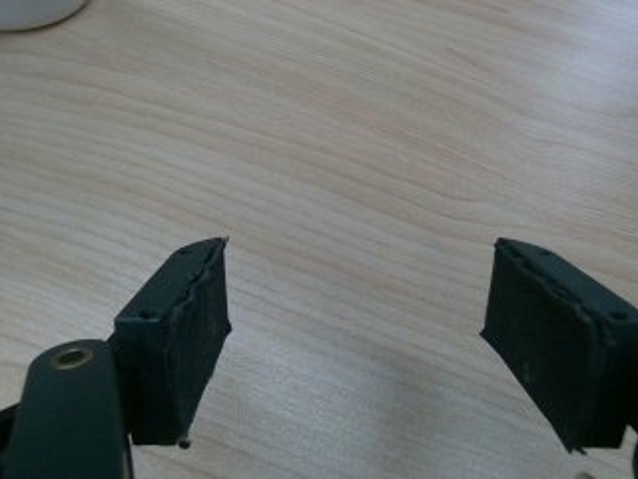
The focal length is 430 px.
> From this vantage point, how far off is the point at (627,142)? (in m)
0.195 meters
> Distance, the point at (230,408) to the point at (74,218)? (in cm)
8.4 centimeters
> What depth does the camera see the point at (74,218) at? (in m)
0.147 meters
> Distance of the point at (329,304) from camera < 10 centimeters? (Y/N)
N
